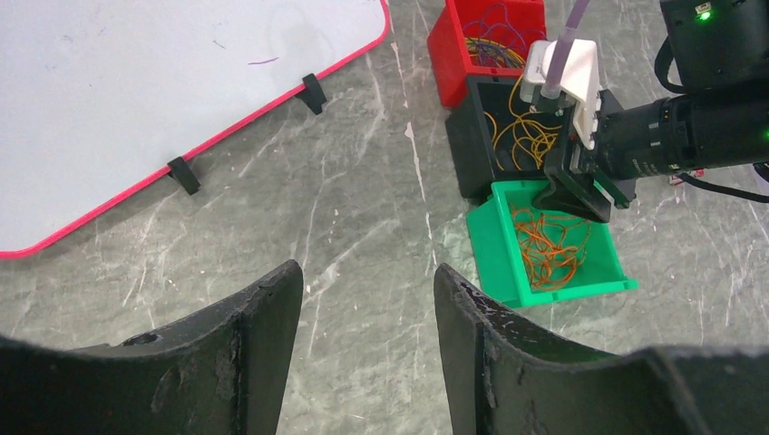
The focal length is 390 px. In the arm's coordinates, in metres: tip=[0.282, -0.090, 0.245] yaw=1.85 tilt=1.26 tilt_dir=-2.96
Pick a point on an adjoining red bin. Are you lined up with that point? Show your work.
Adjoining red bin: at (444, 58)
Going straight down, the gripper lands at: (301, 322)
Gap right in the image: about 0.137 m
Gap up in the image: about 0.304 m
Image right, in the arm's axes = (cos(yaw), sin(yaw)) = (cos(1.85), sin(1.85)) = (-0.276, 0.961)
Image up, in the arm's axes = (-sin(yaw), cos(yaw)) = (-0.961, -0.276)
Move = gap right * image right + gap up * image up = 0.137 * (-0.276, 0.961) + 0.304 * (-0.961, -0.276) = (-0.330, 0.048) m
New position = tip + move = (0.282, -0.090) + (-0.330, 0.048) = (-0.048, -0.042) m
Length of the move = sqrt((-0.330)^2 + 0.048^2) = 0.333 m
Lined up (within 0.02 m)? 0.333 >= 0.02, so no
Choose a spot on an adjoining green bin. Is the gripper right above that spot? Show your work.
Adjoining green bin: at (519, 296)
Going straight down, the gripper lands at: (301, 322)
Gap right in the image: about 0.187 m
Gap up in the image: about 0.024 m
Image right, in the arm's axes = (cos(yaw), sin(yaw)) = (cos(1.85), sin(1.85)) = (-0.276, 0.961)
Image up, in the arm's axes = (-sin(yaw), cos(yaw)) = (-0.961, -0.276)
Move = gap right * image right + gap up * image up = 0.187 * (-0.276, 0.961) + 0.024 * (-0.961, -0.276) = (-0.075, 0.173) m
New position = tip + move = (0.282, -0.090) + (-0.075, 0.173) = (0.207, 0.083) m
Length of the move = sqrt((-0.075)^2 + 0.173^2) = 0.189 m
Lined up (within 0.02 m)? 0.189 >= 0.02, so no
